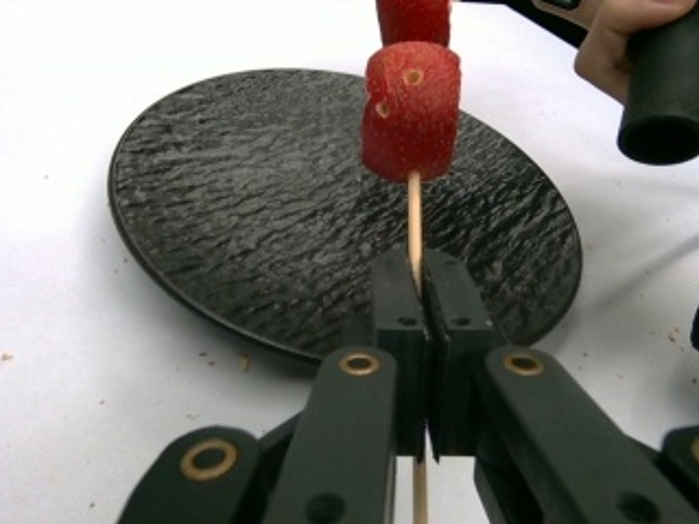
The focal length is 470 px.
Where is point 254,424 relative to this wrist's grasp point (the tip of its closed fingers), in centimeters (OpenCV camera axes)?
(-4.3, 4.4, 3.5)

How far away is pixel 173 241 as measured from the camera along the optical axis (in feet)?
0.556

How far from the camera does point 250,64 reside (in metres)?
0.325

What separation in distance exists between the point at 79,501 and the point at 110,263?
0.087 metres

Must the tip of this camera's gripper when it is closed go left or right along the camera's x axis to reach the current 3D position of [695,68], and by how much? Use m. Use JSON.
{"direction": "right", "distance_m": 0.089}

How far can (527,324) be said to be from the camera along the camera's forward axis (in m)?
0.172

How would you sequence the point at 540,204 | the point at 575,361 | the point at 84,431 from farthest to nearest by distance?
1. the point at 540,204
2. the point at 575,361
3. the point at 84,431

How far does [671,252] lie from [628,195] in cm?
5.3

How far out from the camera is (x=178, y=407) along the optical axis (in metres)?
0.147

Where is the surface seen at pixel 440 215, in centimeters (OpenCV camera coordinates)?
(4.4, -2.3, 22.9)

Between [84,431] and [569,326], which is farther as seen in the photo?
[569,326]

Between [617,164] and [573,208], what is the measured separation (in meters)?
0.089

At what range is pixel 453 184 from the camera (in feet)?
0.807

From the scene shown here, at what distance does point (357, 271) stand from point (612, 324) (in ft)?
0.398

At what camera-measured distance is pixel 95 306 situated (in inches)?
6.57

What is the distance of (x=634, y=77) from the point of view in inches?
5.78

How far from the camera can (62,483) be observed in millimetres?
127

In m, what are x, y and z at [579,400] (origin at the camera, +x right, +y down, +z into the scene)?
(0.030, 0.018, 0.061)

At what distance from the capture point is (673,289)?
0.238 m

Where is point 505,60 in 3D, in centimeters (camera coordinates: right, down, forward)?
(15.0, -19.3, 44.5)

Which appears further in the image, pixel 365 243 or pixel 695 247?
pixel 695 247

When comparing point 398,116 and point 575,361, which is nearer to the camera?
point 398,116

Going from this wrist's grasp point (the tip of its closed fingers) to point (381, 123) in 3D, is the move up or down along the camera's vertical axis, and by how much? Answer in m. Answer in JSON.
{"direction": "up", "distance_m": 0.037}

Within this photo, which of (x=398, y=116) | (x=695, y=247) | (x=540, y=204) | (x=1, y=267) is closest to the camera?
(x=398, y=116)

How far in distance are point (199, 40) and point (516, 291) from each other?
284 mm

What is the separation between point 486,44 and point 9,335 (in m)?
0.464

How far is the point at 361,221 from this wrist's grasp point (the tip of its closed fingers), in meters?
0.105
